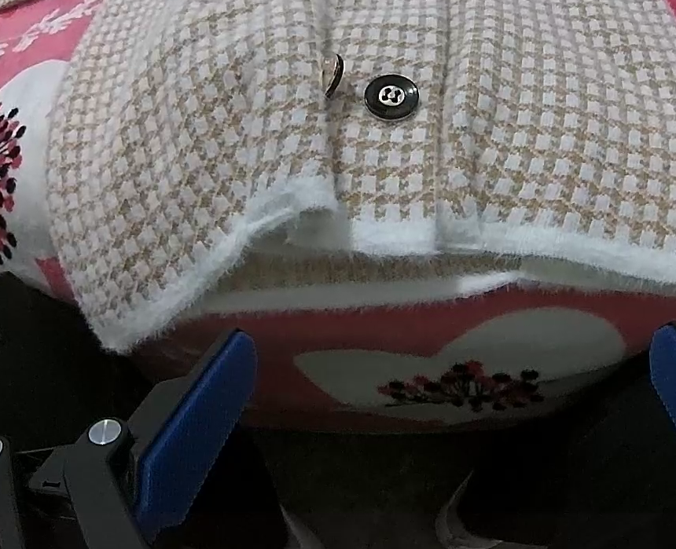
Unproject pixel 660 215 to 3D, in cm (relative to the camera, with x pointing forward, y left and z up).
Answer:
(18.4, -14.6, 2.3)

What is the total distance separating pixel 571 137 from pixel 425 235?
8.6cm

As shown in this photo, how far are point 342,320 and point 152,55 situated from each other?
0.609 ft

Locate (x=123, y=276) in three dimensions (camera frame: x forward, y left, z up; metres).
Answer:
(0.245, 0.117, -0.005)

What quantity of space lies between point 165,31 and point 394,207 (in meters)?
0.183

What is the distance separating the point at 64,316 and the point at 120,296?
0.105 metres

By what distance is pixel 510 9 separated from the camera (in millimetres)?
246

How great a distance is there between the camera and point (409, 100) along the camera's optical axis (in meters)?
0.225

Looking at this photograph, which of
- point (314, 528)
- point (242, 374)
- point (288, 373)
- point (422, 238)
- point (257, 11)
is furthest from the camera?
point (314, 528)

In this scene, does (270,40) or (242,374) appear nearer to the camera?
(242,374)

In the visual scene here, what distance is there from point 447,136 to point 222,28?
142 millimetres

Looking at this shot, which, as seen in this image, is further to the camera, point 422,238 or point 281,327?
point 281,327

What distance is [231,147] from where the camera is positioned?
0.743ft

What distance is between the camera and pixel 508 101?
0.714 feet

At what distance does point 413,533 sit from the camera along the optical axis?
1.922 ft

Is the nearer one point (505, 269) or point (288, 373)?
point (505, 269)

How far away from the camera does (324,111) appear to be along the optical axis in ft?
0.684

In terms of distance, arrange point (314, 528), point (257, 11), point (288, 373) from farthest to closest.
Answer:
1. point (314, 528)
2. point (288, 373)
3. point (257, 11)

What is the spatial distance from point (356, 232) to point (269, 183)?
4.3cm

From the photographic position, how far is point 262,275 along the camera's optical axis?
0.786 ft

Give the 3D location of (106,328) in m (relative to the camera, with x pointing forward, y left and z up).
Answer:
(0.260, 0.137, -0.036)

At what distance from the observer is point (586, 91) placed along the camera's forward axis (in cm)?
21.2

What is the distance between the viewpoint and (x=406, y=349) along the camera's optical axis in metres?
0.267
